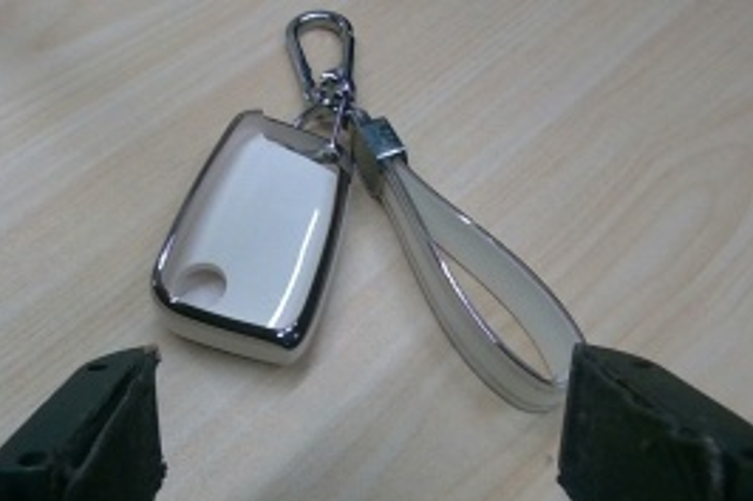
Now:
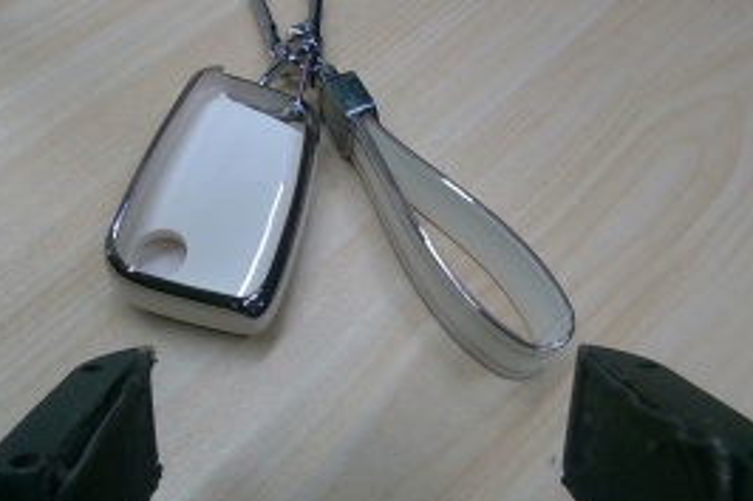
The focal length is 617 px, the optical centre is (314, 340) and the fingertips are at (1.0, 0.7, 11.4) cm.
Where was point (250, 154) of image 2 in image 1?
[286, 193]
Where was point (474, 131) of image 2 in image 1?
[496, 174]
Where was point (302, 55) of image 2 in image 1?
[336, 100]
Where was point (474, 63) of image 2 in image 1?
[497, 109]
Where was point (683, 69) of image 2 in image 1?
[697, 118]
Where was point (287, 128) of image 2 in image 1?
[321, 169]
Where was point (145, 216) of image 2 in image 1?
[188, 250]
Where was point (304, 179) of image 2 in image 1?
[337, 219]
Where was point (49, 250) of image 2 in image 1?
[96, 278]
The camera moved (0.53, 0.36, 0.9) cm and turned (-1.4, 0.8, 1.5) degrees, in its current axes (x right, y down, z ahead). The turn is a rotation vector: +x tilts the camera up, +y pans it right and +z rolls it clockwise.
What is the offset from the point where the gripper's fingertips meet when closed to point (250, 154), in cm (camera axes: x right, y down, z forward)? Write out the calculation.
Match in image 1: (286, 193)
Lens distortion: small
Without the rotation = (286, 193) rotated by (1.4, -0.8, -1.5) degrees = (273, 178)
Parallax in y = 178 - 154 = 24 px
Pixels from centre = 178 - 340 = -162 px
Depth = (focal length * move down - pixels from centre * move ahead) / parallax = (617 * 0.36 - (-162) * 0.9) / 24 = (222.12 - (-145.8)) / 24 = 367.92 / 24 = 15.3 cm
Right of the camera = (x - centre x) * depth / focal length = (250 - 314) * 15.3 / 617 = -1.6 cm
Down from the camera = (y - centre y) * depth / focal length = (154 - 340) * 15.3 / 617 = -4.6 cm
From the fingertips = (right, down, depth) - fingertips = (-1.6, -4.6, 15.3) - (1.0, 0.7, 11.4) = (-2.6, -5.3, 3.9) cm
Between the fingers? no
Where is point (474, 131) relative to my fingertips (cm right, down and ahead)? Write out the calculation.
Match in image 1: (496, 174)
Lens distortion: small
Without the rotation = (496, 174) rotated by (1.4, -0.8, -1.5) degrees = (483, 154)
Parallax in y = 154 - 131 = 23 px
Pixels from centre = 154 - 340 = -186 px
Depth = (focal length * move down - pixels from centre * move ahead) / parallax = (617 * 0.36 - (-186) * 0.9) / 23 = (222.12 - (-167.4)) / 23 = 389.52 / 23 = 16.9 cm
Right of the camera = (x - centre x) * depth / focal length = (474 - 314) * 16.9 / 617 = 4.4 cm
Down from the camera = (y - centre y) * depth / focal length = (131 - 340) * 16.9 / 617 = -5.7 cm
From the fingertips = (right, down, depth) - fingertips = (4.4, -5.7, 16.9) - (1.0, 0.7, 11.4) = (3.4, -6.4, 5.5) cm
Between the fingers? no
